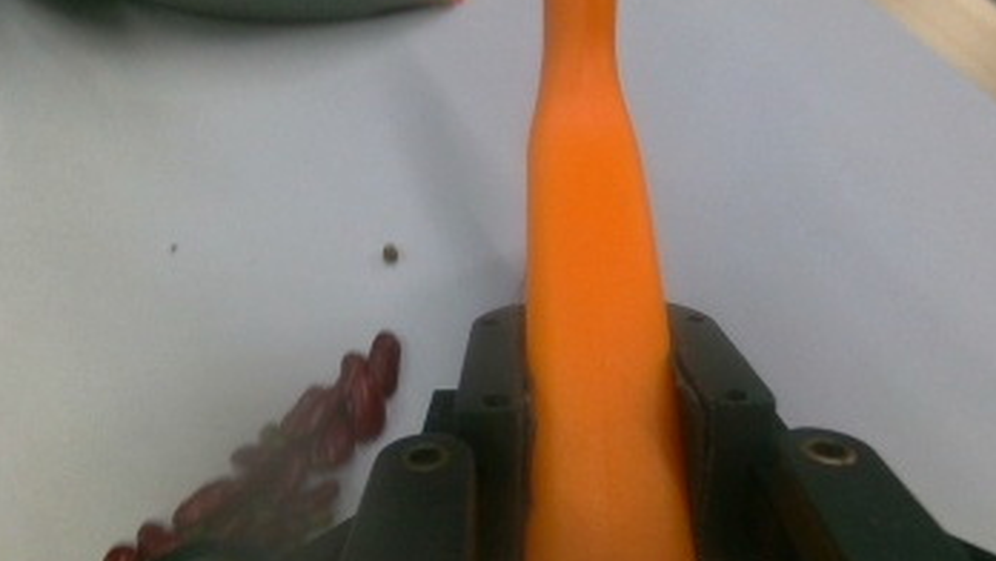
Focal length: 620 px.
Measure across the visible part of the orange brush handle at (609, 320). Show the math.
Actual span ≈ 2.0 cm
Edge pixels: (528, 323), (666, 319)
Span in the image = √((666 − 528)² + (323 − 319)²) = 138 px
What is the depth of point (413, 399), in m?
0.160
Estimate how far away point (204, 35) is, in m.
0.229
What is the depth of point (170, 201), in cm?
18.8
